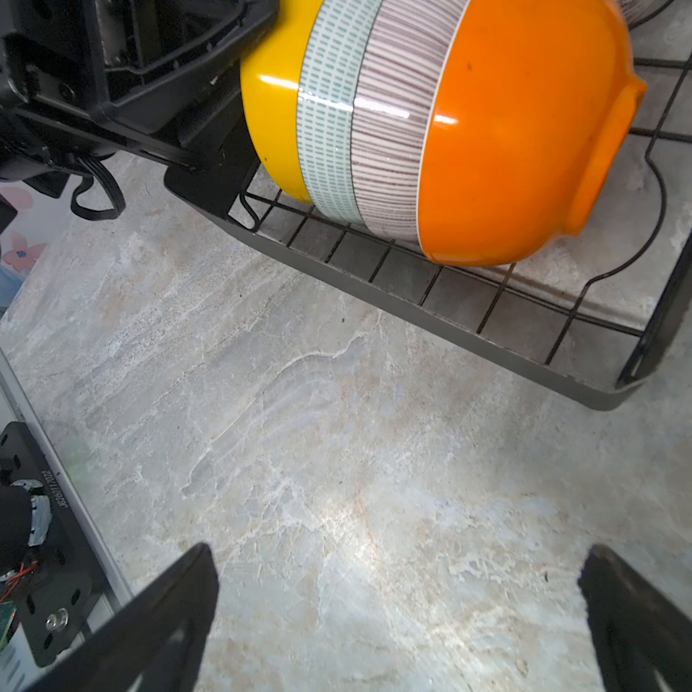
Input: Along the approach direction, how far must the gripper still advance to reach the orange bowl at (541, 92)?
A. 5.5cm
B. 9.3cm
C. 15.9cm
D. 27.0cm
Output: B. 9.3cm
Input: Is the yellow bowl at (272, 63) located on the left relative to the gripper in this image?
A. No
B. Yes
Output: B. Yes
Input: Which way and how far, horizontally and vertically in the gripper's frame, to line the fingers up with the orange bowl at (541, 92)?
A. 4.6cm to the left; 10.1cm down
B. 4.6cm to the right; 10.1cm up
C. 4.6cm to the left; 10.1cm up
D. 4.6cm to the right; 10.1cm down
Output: B. 4.6cm to the right; 10.1cm up
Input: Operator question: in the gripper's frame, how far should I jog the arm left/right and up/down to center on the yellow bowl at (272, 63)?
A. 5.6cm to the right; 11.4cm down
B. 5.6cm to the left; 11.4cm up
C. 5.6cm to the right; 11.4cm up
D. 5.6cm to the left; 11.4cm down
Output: B. 5.6cm to the left; 11.4cm up
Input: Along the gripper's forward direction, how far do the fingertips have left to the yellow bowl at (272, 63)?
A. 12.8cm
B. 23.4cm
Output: A. 12.8cm
